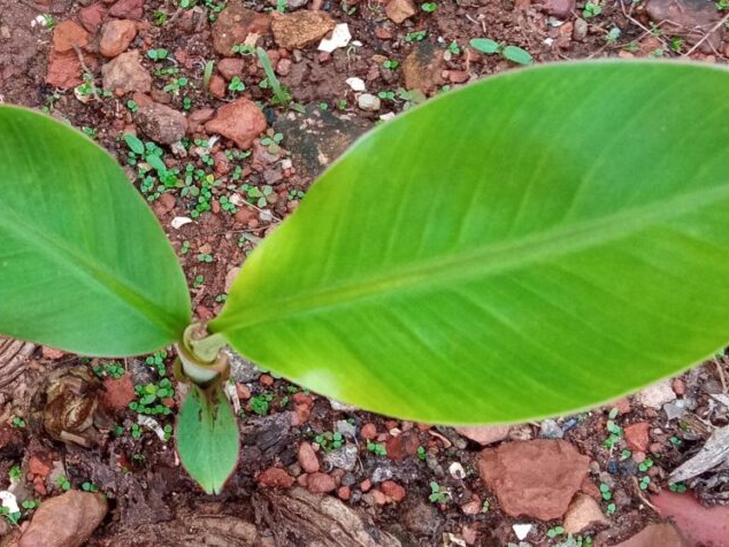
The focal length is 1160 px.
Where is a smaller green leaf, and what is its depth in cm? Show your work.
Location: (208, 439)
Opposite edges: (200, 390), (214, 493)
Span in pixels = √((214 - 200)² + (493 - 390)²) = 104 px
Physical span ≈ 4.6 cm
Distance from the camera = focal length × physical span / span in pixels = 1160 × 4.6 / 104 = 51.3 cm
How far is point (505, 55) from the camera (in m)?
0.68
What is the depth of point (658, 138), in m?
0.38
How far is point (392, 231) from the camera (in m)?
0.41
